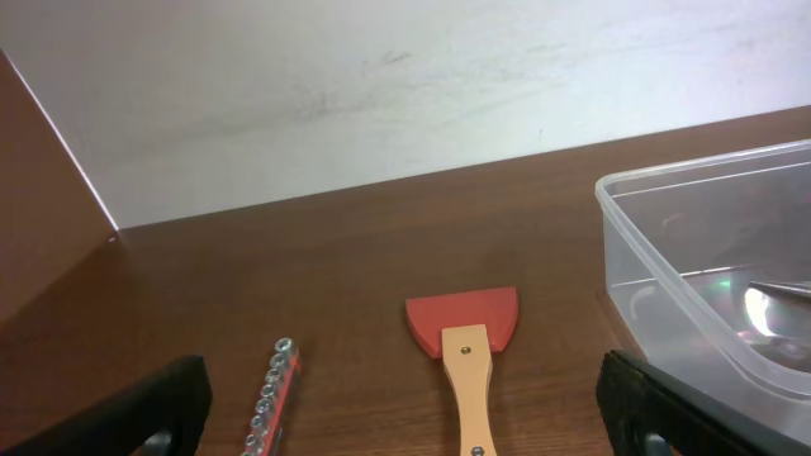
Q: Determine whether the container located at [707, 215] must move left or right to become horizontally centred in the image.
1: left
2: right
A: 1: left
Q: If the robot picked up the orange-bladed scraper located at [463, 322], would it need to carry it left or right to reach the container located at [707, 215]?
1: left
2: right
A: 2: right
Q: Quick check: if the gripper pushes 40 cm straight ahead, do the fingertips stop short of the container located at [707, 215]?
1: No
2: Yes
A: 1: No
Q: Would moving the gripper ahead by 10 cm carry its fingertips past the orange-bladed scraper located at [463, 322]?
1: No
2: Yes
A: 1: No
